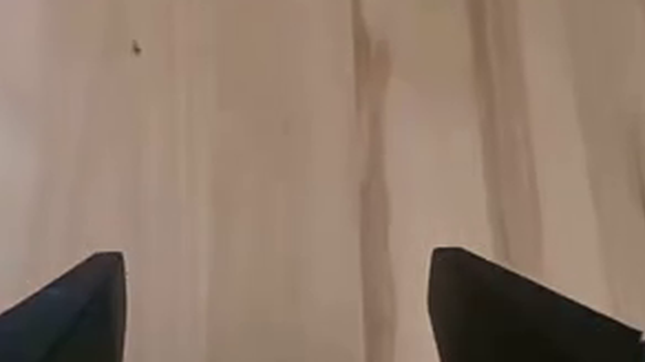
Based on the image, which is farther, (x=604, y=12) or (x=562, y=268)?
(x=604, y=12)

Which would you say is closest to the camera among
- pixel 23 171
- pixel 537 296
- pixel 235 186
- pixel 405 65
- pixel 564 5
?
pixel 537 296

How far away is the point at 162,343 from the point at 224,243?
0.102 ft

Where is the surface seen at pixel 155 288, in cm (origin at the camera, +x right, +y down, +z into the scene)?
(-4.2, 2.7, 17.5)

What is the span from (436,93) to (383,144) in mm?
31

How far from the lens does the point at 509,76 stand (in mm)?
262

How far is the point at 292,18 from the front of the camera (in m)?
0.222

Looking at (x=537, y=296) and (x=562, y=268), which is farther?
(x=562, y=268)

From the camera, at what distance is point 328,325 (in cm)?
19.6

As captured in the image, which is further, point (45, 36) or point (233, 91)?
point (233, 91)

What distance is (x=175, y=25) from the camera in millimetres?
201

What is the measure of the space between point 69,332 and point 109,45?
0.425 ft

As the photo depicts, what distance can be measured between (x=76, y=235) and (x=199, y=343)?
4.1cm

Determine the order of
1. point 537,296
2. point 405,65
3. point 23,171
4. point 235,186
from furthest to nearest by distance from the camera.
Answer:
point 405,65
point 235,186
point 23,171
point 537,296

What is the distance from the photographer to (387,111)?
0.229 m

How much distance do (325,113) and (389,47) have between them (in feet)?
0.123

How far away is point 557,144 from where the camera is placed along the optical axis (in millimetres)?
263

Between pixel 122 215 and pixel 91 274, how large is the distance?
3.40 inches

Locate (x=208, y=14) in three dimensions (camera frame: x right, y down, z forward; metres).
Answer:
(-0.034, -0.049, 0.207)

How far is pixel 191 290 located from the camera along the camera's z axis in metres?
0.180

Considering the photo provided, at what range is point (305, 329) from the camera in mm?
193

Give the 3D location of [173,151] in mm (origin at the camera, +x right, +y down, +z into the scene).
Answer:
(-40, -8, 189)

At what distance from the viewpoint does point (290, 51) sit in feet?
0.715
